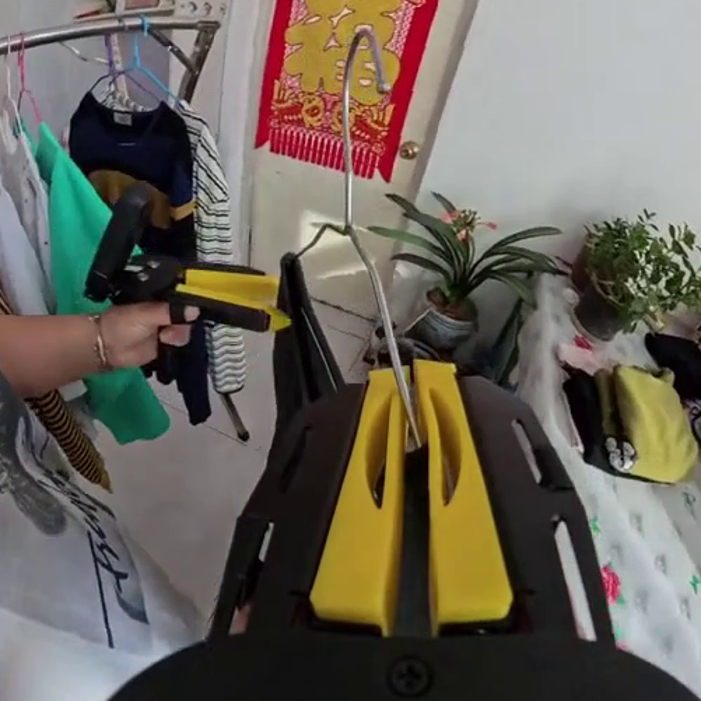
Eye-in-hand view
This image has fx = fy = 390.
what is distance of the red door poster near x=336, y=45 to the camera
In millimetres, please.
Estimated at 1082 mm.
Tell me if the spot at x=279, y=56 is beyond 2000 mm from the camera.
no
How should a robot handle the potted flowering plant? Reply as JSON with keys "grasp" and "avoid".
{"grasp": "hold the pot firmly and keep it upright", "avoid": "pulling or crushing the leaves and flowers"}
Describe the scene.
A gripper with yellow fingers holds a metal hanger in a bright room, while a person at the left holds a similar black and yellow device. Clothes hang from a metal rack on the left, and a red and gold decoration hangs on a pale door at the back. On the right are potted plants and some clothes lying on a pale floral cover.
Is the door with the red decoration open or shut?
It looks shut.
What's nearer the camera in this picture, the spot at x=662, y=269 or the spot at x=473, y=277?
the spot at x=662, y=269
